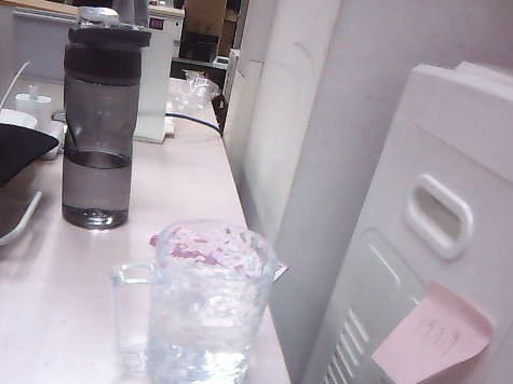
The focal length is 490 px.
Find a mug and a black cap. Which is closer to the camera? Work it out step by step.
Mug: pixel (207, 307), depth ~ 28.7 cm
Black cap: pixel (103, 62), depth ~ 43.3 cm
Depths: 28.7 < 43.3
Closer to the camera: mug
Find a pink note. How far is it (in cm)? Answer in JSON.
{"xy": [431, 336], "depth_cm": 34.7}
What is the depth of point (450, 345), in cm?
32.7
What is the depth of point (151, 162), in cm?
71.3
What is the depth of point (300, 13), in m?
0.57
